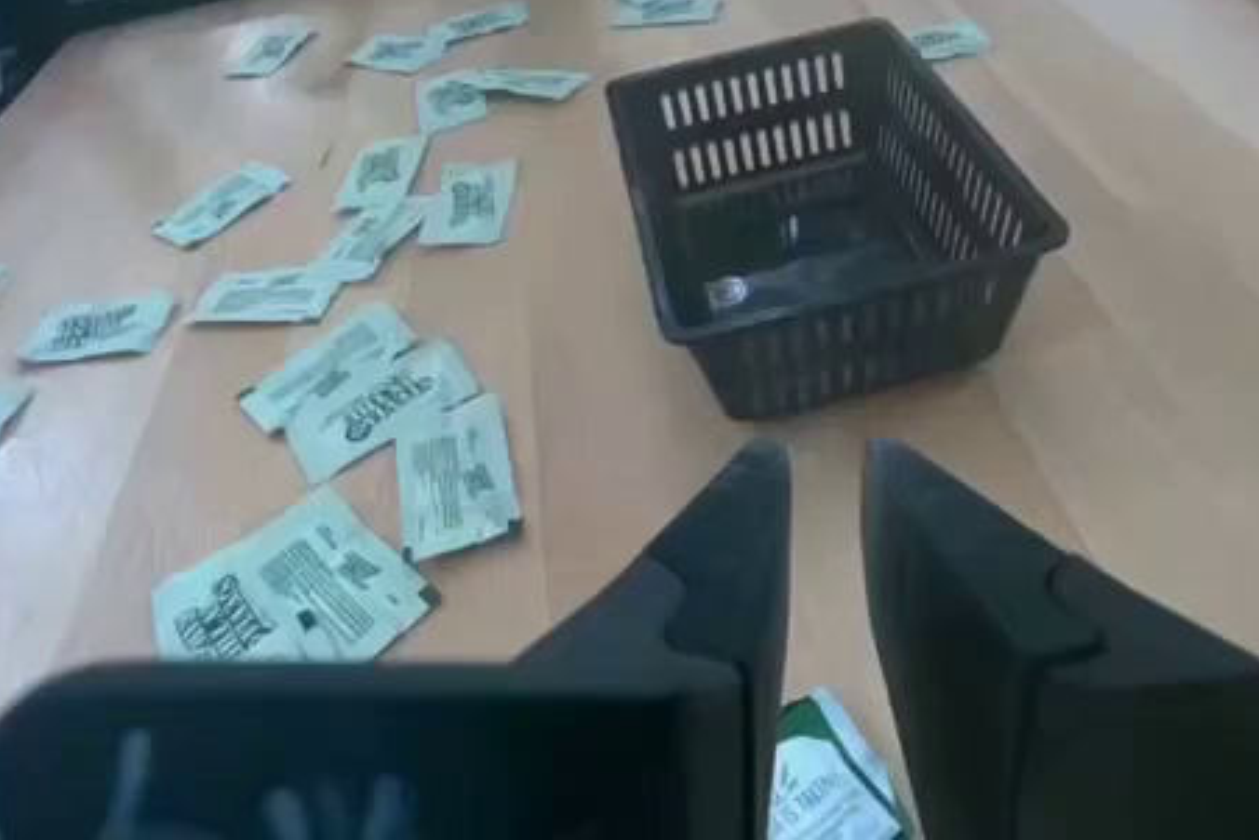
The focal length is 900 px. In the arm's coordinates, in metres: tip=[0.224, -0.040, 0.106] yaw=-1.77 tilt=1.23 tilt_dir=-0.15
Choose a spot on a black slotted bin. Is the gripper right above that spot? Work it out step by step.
Black slotted bin: at (822, 180)
Going straight down, the gripper lands: below the image
Offset right in the image ≈ 0.011 m
Offset up in the image ≈ 0.253 m
Image right, in the arm's axes = (cos(yaw), sin(yaw)) = (cos(-1.77), sin(-1.77)) = (-0.198, -0.980)
Image up, in the arm's axes = (-sin(yaw), cos(yaw)) = (0.980, -0.198)
Move = offset right · image right + offset up · image up = 0.011 · (-0.198, -0.980) + 0.253 · (0.980, -0.198) = (0.246, -0.061) m
Target = tip + move = (0.224, -0.040) + (0.246, -0.061) = (0.470, -0.101) m
Distance to move = √(0.246² + (-0.061)²) = 0.253 m
Lined up (within 0.02 m)? 0.253 ≥ 0.02, so no
